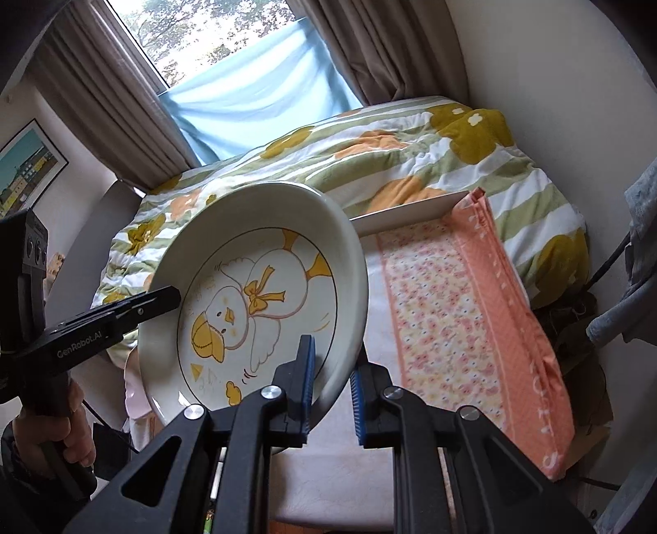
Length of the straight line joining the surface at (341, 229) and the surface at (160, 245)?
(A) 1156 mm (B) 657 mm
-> A
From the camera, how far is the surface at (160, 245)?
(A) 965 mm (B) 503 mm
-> A
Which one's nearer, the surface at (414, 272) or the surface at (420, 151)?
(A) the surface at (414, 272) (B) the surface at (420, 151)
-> A
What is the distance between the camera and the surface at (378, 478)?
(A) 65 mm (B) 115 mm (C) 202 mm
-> C
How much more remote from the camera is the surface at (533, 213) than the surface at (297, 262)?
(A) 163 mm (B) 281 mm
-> B
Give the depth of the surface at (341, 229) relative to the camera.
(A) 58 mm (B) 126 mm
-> B
